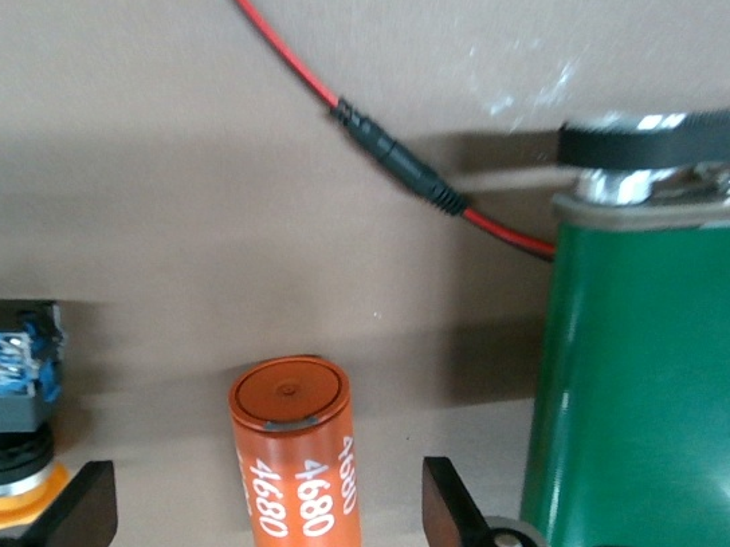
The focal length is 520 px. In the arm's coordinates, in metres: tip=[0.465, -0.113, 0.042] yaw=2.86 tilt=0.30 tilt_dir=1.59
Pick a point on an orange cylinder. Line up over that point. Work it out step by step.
Orange cylinder: at (290, 402)
Going straight down, the gripper lands at: (270, 443)
Offset right in the image ≈ 0.008 m
Offset up in the image ≈ 0.007 m
Image right, in the arm's axes = (cos(yaw), sin(yaw)) = (cos(2.86), sin(2.86)) = (-0.961, 0.278)
Image up, in the arm's axes = (-sin(yaw), cos(yaw)) = (-0.278, -0.961)
Move = offset right · image right + offset up · image up = 0.008 · (-0.961, 0.278) + 0.007 · (-0.278, -0.961) = (-0.010, -0.005) m
Goal = tip + move = (0.465, -0.113) + (-0.010, -0.005) = (0.455, -0.118) m
Distance to move = √((-0.010)² + (-0.005)²) = 0.011 m
Lined up already (within 0.02 m)? 0.011 < 0.02, so yes
